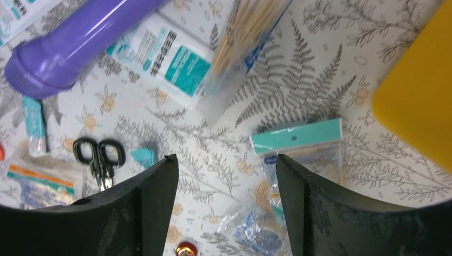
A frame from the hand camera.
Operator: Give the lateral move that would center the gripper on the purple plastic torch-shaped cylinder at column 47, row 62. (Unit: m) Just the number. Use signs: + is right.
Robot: -0.149
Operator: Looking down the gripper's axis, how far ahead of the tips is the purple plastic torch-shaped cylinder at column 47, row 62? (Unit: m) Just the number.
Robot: 0.082
